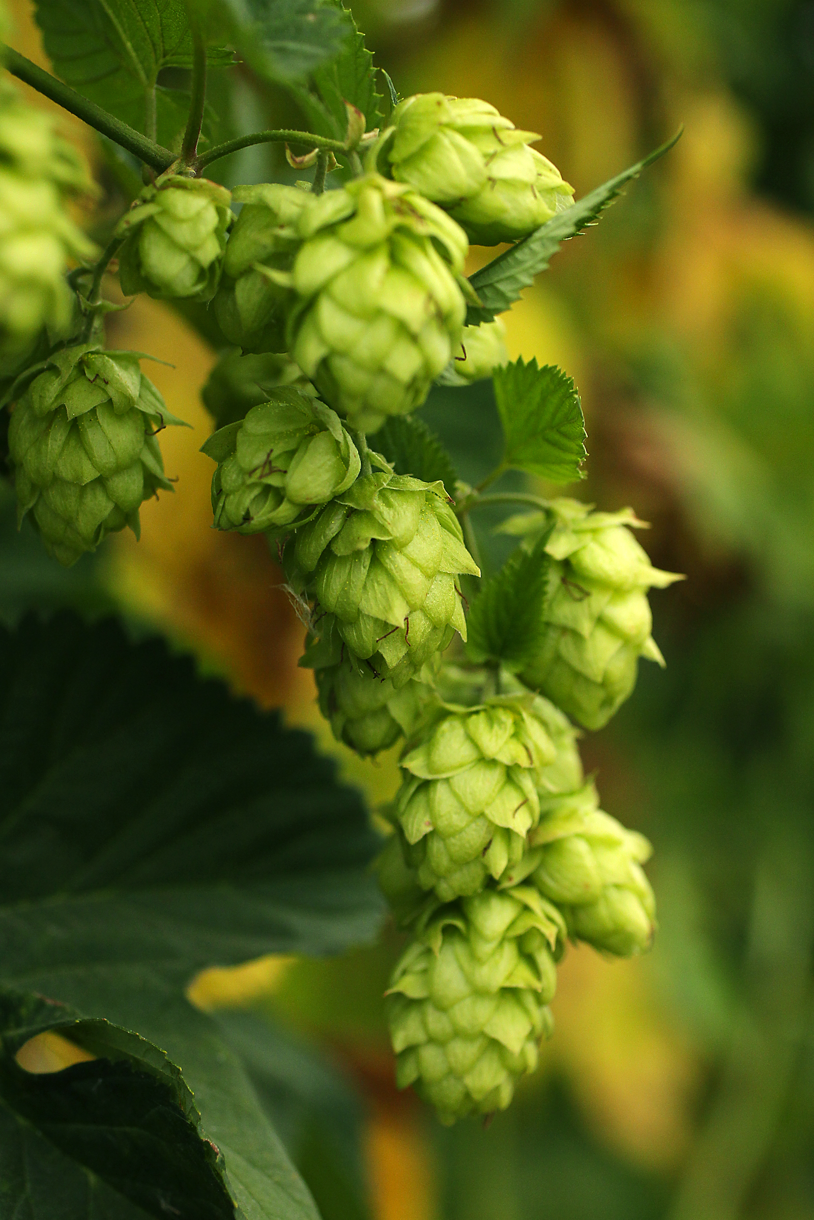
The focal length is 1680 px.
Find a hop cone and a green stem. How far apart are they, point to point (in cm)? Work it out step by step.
Hop cone: at (375, 299), depth: about 22.6 cm
Green stem: at (267, 141), depth: about 25.8 cm
Offset across the image: about 3.5 cm
Depth offset = 25.8 - 22.6 = 3.2 cm
Distance = sqrt(offset across the image^2 + depth offset^2) = sqrt(3.5^2 + 3.2^2) = 4.7 cm
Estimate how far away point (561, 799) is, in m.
0.299
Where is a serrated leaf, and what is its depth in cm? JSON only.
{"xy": [545, 245], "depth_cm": 26.1}
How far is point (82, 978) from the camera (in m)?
0.324
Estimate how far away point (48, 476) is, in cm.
25.8
